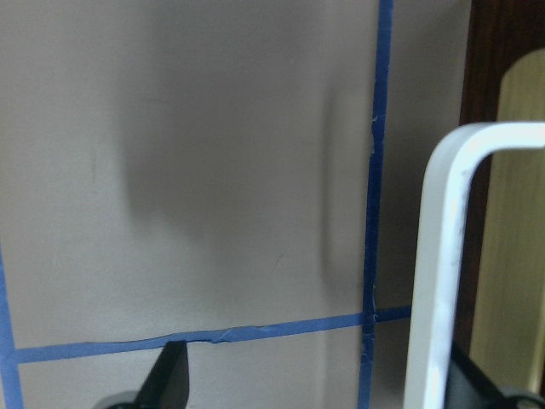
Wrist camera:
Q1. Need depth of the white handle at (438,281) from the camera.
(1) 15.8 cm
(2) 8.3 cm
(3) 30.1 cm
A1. 1

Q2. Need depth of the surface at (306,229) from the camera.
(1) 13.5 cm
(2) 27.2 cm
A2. 2

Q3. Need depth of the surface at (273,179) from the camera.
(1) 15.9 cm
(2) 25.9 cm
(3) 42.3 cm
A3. 2

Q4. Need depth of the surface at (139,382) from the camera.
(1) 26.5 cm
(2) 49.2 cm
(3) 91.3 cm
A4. 1

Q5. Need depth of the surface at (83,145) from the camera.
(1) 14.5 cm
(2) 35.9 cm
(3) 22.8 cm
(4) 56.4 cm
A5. 3

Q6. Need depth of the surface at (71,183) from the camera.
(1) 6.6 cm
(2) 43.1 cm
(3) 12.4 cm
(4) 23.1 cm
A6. 4

